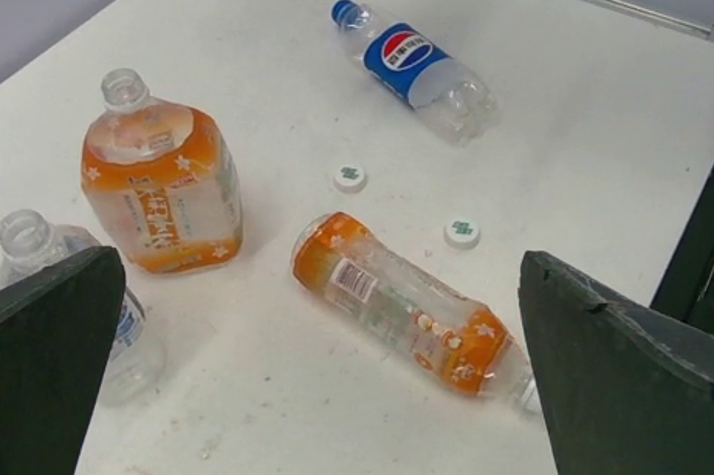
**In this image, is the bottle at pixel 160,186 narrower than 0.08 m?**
no

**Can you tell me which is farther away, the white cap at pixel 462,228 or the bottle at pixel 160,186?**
the white cap

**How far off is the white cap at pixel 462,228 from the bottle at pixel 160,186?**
0.263 m

